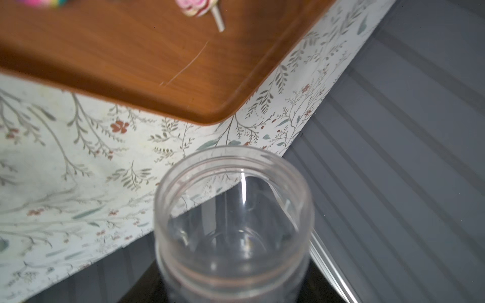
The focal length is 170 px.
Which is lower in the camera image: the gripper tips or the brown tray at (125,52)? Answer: the gripper tips
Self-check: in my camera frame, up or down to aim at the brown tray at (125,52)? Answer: up
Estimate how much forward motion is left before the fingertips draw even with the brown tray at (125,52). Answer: 5.1 cm
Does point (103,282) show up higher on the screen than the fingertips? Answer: no
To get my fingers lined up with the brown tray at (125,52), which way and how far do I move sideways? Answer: 6.6 cm to the left
